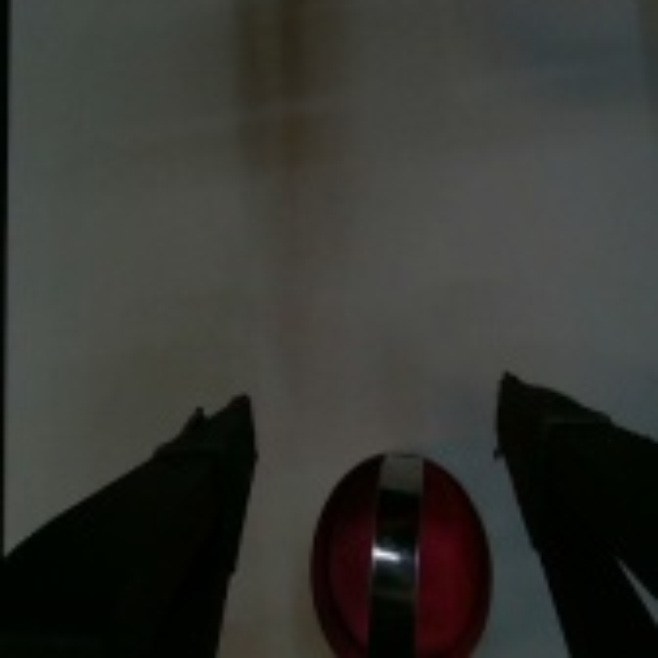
<question>Which would the camera see as farther away: the point at 9,68 or the point at 225,530?
A) the point at 9,68 B) the point at 225,530</question>
<answer>A</answer>
<question>What depth would a depth sensor at the camera report for the point at 507,25?
A) 79.2 inches B) 9.4 inches C) 19.2 inches D) 38.9 inches</question>
<answer>B</answer>
<question>What is the depth value of the point at 174,248?
A) 15.5 inches B) 9.7 inches</question>
<answer>B</answer>
